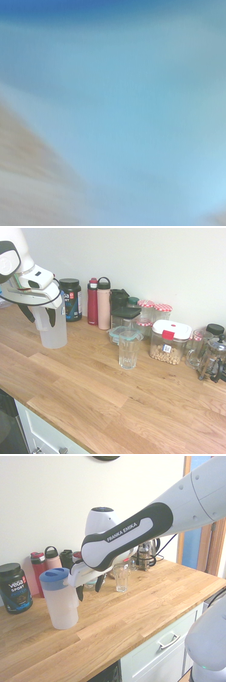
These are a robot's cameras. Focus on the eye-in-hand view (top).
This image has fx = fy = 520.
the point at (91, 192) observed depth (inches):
13.6
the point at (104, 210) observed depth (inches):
13.4
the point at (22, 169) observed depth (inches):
14.1
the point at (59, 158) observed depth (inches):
14.1
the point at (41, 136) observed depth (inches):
14.3
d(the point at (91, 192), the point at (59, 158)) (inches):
1.3
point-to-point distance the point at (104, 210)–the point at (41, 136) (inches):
2.7
